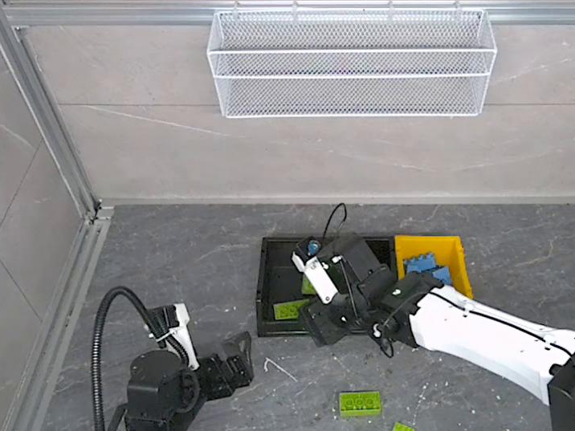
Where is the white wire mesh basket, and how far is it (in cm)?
(274, 76), 101.3 cm
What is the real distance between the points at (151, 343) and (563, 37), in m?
0.881
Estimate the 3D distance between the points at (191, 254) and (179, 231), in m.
0.067
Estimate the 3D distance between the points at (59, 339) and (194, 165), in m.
0.416
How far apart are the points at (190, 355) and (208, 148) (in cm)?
52.1
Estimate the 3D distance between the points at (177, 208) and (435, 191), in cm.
54.9
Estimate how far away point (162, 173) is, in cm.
121.0
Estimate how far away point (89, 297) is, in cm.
109.1
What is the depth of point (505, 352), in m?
0.576
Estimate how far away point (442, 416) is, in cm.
93.3
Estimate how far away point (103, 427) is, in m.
0.618
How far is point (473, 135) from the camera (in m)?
1.154
